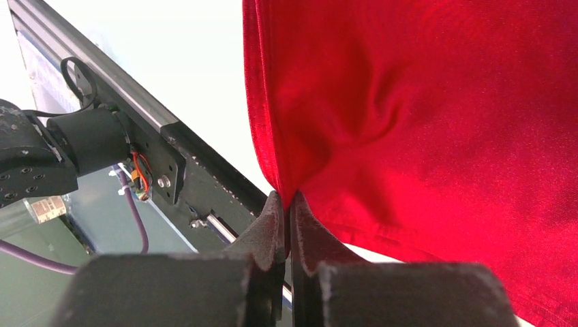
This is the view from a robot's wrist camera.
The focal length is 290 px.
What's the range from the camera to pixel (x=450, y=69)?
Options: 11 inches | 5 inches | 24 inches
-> 5 inches
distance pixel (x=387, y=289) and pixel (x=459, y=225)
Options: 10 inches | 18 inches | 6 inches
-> 6 inches
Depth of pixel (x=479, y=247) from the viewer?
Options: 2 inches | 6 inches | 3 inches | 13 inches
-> 6 inches
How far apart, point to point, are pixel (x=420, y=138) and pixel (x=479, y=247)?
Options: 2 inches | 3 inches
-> 3 inches
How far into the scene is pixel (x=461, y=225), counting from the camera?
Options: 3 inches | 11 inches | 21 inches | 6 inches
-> 6 inches
